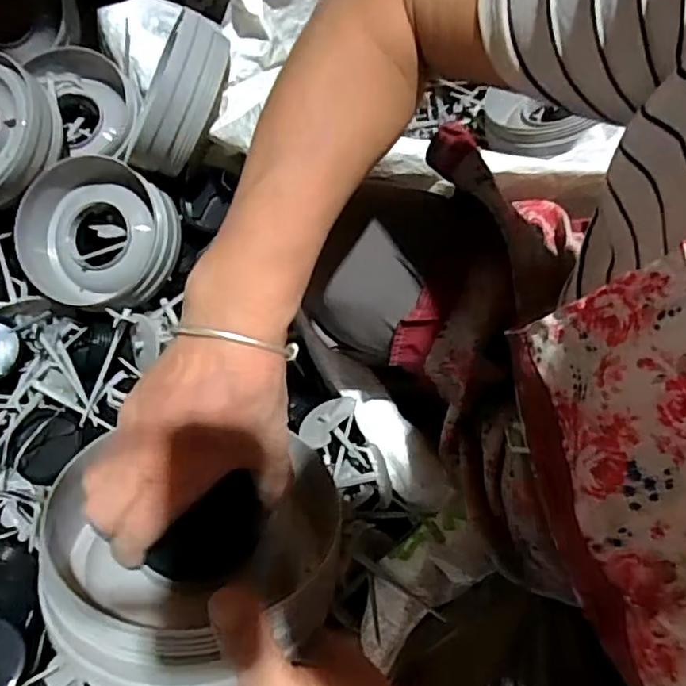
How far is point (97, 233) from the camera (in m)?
0.600
